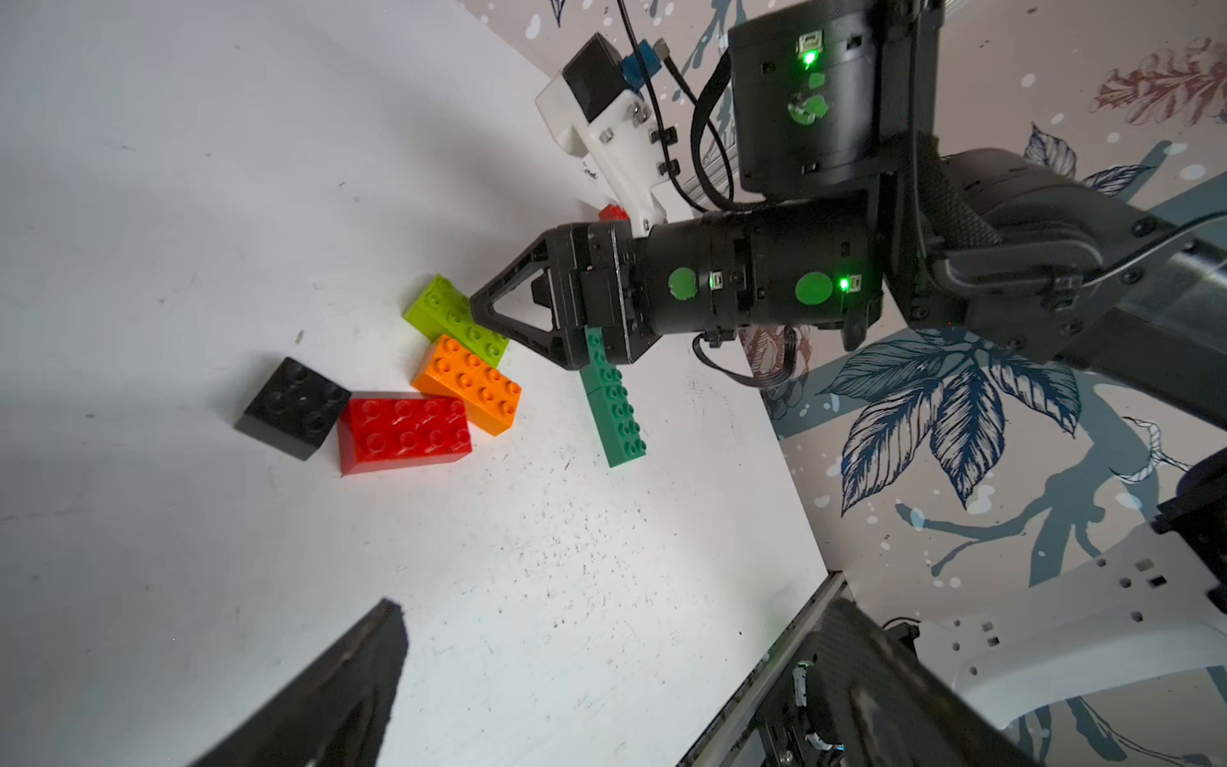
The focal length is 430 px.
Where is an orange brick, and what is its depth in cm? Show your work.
Pixel: (454, 374)
Edge pixels: (426, 358), (514, 413)
Apparent size = √((514 − 426)² + (413 − 358)²) = 104 px
Actual size ≈ 6.3 cm
Depth = focal length × actual size ÷ apparent size = 430 × 6.3 ÷ 104 = 26.0 cm
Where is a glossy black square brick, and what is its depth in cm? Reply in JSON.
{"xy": [291, 413], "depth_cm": 19.1}
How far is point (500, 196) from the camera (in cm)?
40.1
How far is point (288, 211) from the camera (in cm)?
24.5
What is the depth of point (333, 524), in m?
0.205
